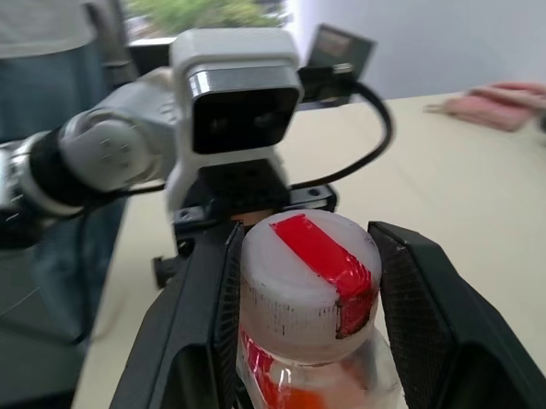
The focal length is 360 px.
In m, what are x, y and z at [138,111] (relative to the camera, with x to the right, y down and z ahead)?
(-0.089, -0.061, 0.237)

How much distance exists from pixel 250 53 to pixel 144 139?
0.439 feet

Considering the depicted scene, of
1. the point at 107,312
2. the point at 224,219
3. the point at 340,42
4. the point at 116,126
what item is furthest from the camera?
the point at 340,42

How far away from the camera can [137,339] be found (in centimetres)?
6.3

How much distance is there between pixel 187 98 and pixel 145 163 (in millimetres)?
127

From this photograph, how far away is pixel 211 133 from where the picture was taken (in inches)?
5.82

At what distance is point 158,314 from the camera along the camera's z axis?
65 millimetres

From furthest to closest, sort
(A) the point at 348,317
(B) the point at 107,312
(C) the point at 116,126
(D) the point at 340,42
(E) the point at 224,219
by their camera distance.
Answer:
(D) the point at 340,42 > (B) the point at 107,312 > (C) the point at 116,126 > (E) the point at 224,219 > (A) the point at 348,317

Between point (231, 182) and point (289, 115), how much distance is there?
0.04 meters

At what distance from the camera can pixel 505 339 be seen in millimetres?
62

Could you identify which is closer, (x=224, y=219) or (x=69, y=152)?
(x=224, y=219)

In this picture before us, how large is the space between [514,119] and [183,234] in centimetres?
69.0

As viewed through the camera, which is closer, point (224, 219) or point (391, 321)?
point (391, 321)

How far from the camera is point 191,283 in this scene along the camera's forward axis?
6.9cm

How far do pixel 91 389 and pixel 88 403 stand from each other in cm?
1.1

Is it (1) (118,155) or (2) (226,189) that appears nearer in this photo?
(2) (226,189)

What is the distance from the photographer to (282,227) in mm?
97

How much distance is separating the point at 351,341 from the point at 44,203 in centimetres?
25.9

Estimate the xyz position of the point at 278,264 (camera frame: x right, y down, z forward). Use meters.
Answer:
(0.001, 0.015, 0.088)

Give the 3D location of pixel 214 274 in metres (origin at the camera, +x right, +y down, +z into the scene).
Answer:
(-0.011, 0.014, 0.071)

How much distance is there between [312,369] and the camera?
100 mm

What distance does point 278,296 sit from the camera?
83mm

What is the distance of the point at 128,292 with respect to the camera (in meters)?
0.35
